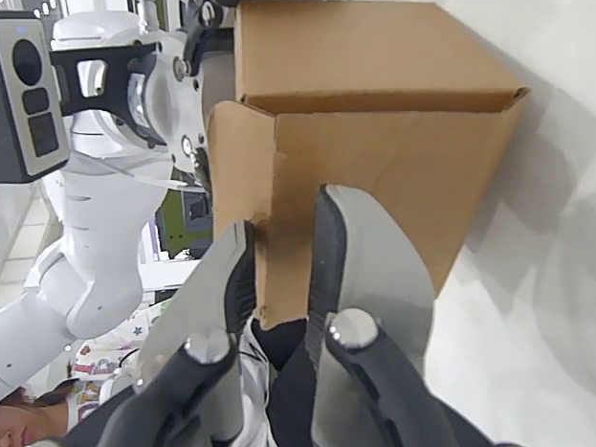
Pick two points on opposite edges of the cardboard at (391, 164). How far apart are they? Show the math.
Actual span: about 9.1 cm
Endpoints: (210, 164), (497, 164)
Span in pixels = 497 - 210 = 287 px
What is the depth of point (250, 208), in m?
0.138
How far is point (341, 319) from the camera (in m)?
0.085
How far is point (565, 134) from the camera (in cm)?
13.0
